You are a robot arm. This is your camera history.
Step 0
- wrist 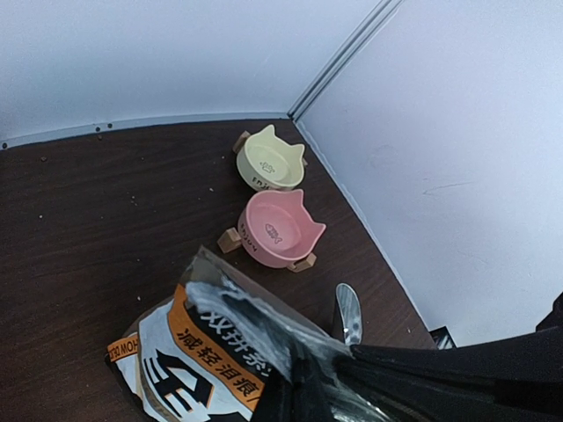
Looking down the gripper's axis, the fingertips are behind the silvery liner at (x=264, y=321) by 0.6 centimeters.
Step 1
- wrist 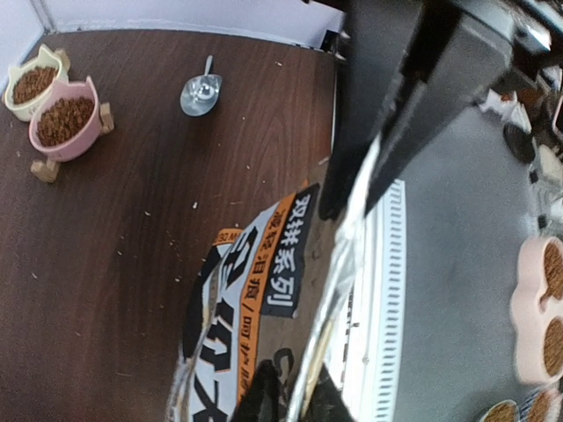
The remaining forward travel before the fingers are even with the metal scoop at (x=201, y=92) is 38.2 centimeters.
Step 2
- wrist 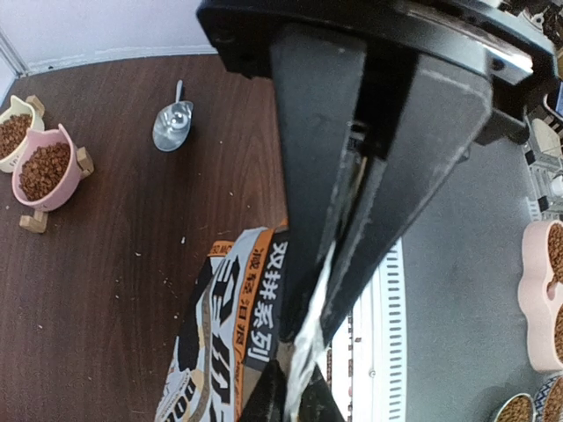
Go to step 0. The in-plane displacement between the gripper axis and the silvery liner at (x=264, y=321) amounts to 0.9 centimeters left and 2.0 centimeters up.
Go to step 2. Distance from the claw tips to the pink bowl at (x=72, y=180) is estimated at 43.2 centimeters.
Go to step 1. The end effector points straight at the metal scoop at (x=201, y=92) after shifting 13.8 centimeters left and 9.4 centimeters up.
